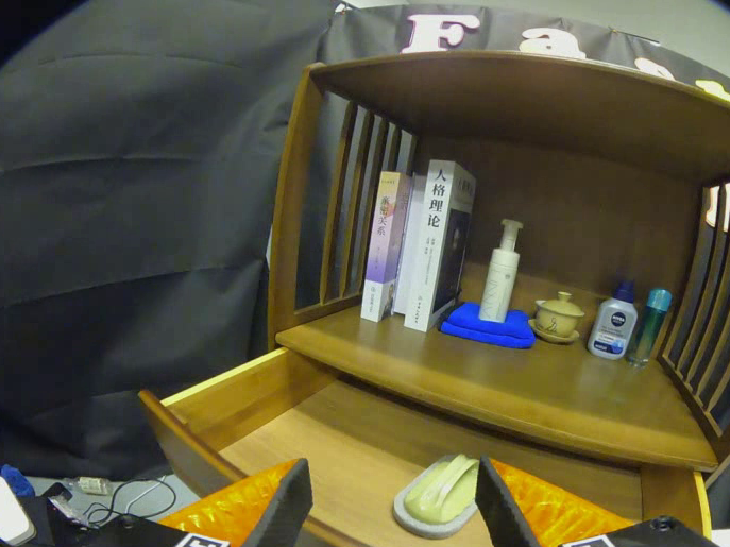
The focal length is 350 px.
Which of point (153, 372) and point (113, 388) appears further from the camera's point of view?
point (153, 372)

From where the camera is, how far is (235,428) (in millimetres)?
337

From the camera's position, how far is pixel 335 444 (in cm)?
35.4

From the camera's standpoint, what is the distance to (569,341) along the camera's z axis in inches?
18.06

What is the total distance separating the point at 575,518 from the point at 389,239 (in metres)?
0.422

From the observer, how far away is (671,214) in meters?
0.418

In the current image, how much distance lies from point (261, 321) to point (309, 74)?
32.47 inches

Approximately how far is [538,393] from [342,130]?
44.3 centimetres

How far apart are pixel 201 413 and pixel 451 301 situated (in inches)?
16.55

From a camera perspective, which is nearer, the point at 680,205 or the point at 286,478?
the point at 286,478

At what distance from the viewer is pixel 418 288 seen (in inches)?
18.07

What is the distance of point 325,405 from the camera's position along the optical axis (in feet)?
1.424

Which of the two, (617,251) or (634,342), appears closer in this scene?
(634,342)

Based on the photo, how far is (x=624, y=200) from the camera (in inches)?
18.32

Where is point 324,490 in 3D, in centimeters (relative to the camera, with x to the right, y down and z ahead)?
(-4.7, 24.2, 28.1)

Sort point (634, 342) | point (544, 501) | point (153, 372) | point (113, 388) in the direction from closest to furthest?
point (544, 501)
point (634, 342)
point (113, 388)
point (153, 372)

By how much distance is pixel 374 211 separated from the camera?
46.9 cm

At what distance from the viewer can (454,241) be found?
500 millimetres

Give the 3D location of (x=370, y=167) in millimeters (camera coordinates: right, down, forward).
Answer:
(5, -188, 513)

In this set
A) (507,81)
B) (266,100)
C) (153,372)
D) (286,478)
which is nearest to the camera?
(286,478)

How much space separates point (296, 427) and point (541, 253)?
0.497 metres

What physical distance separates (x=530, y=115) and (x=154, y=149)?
2.753 feet

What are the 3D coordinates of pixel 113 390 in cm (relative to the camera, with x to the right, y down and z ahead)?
(-67.6, 30.4, 68.8)
